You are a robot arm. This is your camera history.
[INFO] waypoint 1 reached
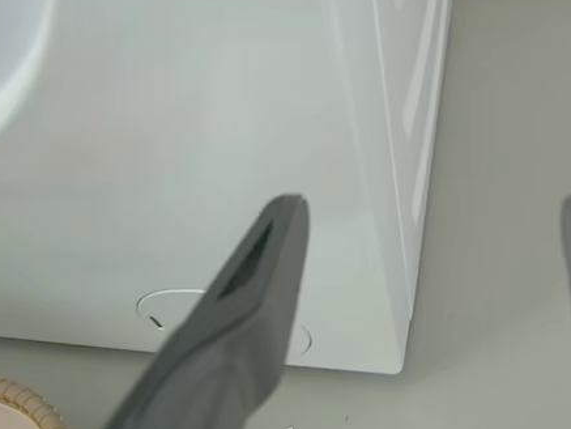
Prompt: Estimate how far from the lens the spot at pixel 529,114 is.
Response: Maybe 62.7cm.

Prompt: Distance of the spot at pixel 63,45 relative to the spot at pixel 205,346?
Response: The distance is about 20.4cm.

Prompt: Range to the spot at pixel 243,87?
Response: Its depth is about 25.2cm.

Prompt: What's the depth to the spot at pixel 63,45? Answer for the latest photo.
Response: Approximately 25.7cm.

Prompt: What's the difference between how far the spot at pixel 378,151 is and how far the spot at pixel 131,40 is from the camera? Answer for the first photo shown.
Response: by 5.4cm

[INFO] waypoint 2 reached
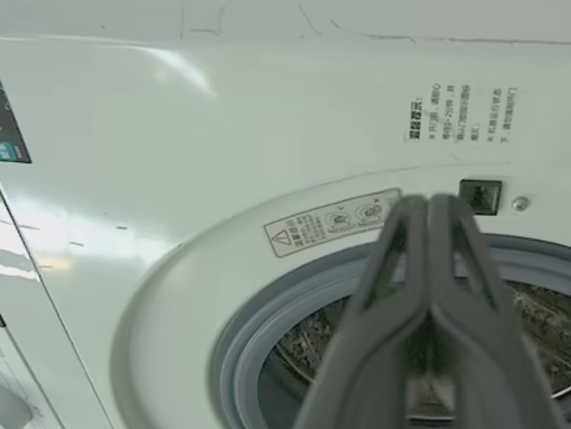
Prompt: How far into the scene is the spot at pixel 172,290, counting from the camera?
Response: That's 41.2cm.

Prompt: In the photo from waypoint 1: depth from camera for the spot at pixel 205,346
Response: Around 8.4cm.

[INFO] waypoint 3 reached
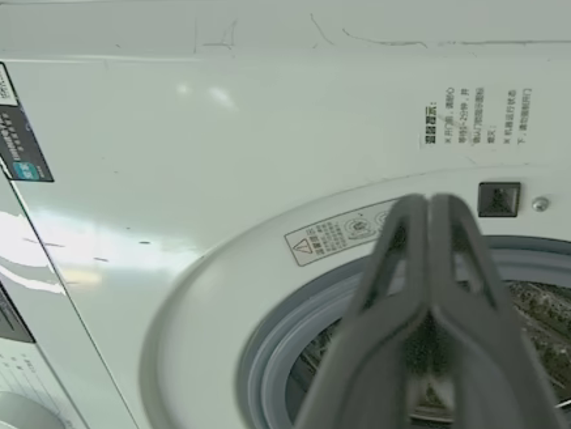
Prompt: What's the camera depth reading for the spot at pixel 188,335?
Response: Approximately 43.5cm.

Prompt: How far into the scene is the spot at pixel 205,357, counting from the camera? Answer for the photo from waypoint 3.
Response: Roughly 45.2cm.

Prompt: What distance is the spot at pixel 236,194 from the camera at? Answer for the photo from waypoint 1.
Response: About 31.4cm from the camera.

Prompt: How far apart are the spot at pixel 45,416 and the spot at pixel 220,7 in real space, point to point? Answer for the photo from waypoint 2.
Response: It's about 35.2cm.

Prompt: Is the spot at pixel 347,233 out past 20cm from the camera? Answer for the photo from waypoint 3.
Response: yes

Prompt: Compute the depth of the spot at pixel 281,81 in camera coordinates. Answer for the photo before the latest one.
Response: Around 28.4cm.

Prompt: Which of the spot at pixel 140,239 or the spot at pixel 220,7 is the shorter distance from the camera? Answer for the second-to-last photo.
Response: I'd say the spot at pixel 220,7.

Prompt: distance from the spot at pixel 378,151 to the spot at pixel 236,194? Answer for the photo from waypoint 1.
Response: It's about 6.9cm.

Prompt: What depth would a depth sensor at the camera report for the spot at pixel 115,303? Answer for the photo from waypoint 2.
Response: Somewhere near 40.5cm.

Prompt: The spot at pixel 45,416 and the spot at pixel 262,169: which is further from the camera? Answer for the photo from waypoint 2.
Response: The spot at pixel 45,416 lies farther out.

